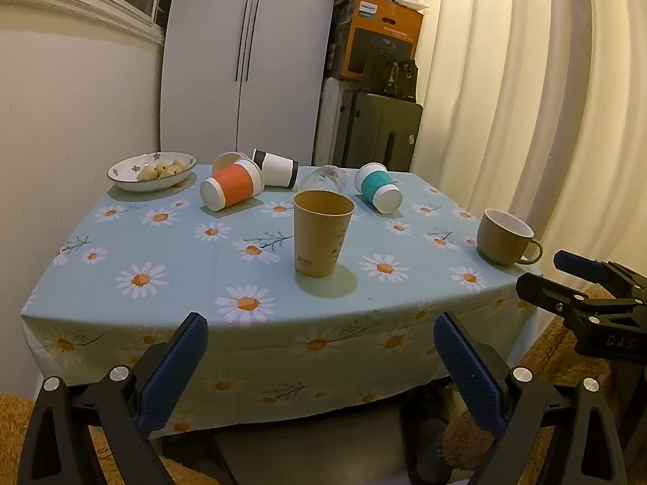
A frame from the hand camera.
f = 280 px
Putting the orange-banded cup at (238, 181) into the spot the teal-banded cup at (373, 181) currently occupies means moving it which way in the image, right or left?
(A) right
(B) left
=> A
Which vertical edge of the frame is not the closest one to the flowered bowl at (124, 171), right or left?
(A) left
(B) right
=> B
Which thirds line would the flowered bowl at (124, 171) have to cross the centre of the frame to reach: left or right?
(A) left
(B) right
=> B
Consider two claims. First: the tan paper cup at (322, 214) is farther from the lens than the teal-banded cup at (373, 181). Second: the teal-banded cup at (373, 181) is farther from the lens than the tan paper cup at (322, 214). Which one is correct, the second claim or the first claim?
(A) the first claim
(B) the second claim
=> B
